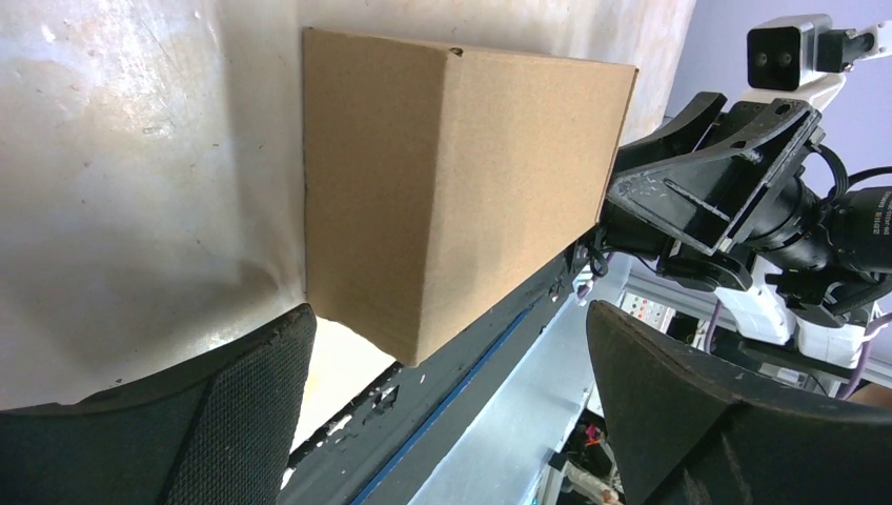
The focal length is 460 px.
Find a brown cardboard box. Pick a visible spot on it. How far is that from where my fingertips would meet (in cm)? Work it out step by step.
Where the fingertips would meet: at (453, 311), depth ≈ 14.9 cm
Brown cardboard box: at (463, 136), depth ≈ 12.1 cm
Forward = object depth − fingertip depth = 12.1 − 14.9 = -2.8 cm
Right of the fingertips ≈ 0.3 cm
Down from the fingertips ≈ -5.0 cm
Distance = √(forward² + right² + down²) = √((-2.8)² + 0.3² + (-5.0)²) = 5.7 cm
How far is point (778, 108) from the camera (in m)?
0.267
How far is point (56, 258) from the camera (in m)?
0.095
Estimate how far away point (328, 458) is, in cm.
20.7
